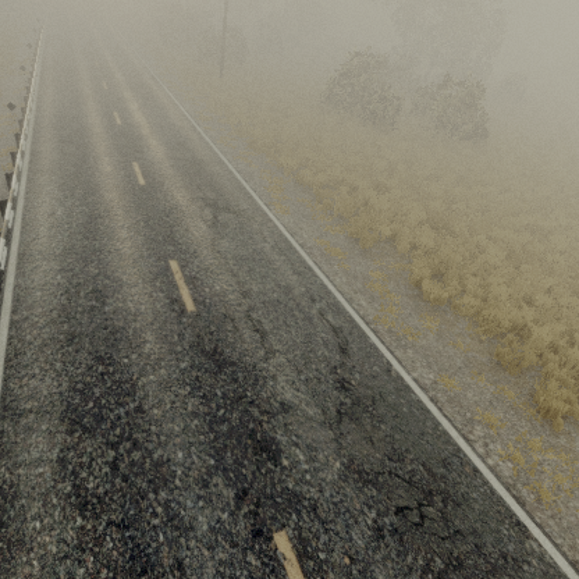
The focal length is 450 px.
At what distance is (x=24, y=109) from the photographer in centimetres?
1900

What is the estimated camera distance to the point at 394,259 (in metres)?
13.5

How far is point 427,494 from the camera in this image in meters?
6.40

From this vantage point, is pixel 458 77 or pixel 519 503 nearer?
pixel 519 503

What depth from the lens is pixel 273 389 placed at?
7.77 m

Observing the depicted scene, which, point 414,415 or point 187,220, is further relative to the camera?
point 187,220

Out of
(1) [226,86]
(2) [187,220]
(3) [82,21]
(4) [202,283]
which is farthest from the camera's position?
(3) [82,21]

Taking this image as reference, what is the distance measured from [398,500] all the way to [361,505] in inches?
23.7

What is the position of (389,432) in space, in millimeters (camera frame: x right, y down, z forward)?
(1668, 2424, 7360)

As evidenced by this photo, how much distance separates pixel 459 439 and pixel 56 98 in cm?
2507

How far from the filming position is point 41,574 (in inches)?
184

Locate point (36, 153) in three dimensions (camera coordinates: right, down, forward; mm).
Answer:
(-9270, -4876, 16556)

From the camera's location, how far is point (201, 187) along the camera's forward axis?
1565cm

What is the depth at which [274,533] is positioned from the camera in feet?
17.9

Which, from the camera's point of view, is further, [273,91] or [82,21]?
[82,21]

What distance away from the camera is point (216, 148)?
65.6 feet

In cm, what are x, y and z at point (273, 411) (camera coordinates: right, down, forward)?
(-28, 207, 731)

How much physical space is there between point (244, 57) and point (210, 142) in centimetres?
2472

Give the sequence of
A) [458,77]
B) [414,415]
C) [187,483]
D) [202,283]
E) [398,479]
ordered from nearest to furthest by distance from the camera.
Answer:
[187,483] → [398,479] → [414,415] → [202,283] → [458,77]

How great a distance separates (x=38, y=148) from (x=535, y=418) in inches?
718

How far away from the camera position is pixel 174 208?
45.4 ft
